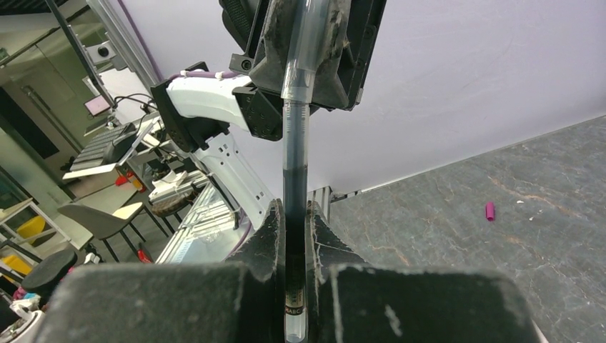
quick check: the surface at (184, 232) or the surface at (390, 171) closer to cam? the surface at (390, 171)
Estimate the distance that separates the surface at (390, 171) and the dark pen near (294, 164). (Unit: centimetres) 78.5 cm
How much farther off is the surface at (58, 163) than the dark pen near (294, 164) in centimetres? 486.7 cm
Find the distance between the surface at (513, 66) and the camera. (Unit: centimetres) 68.9 cm
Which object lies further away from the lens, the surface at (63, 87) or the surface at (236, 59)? the surface at (63, 87)
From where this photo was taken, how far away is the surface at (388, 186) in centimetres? 77.5 cm
